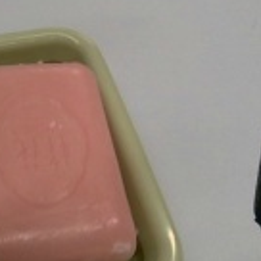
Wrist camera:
1. How far off is the soap dish @ (160, 229) from whoever took this picture? Round it.
Around 14 cm.
2. Taking depth into account, what's the distance between the spot at pixel (33, 206) and the soap dish @ (160, 229)? Round it.
Around 5 cm.
3. Estimate the camera's range to the spot at pixel (66, 46). Round it.
Around 18 cm.
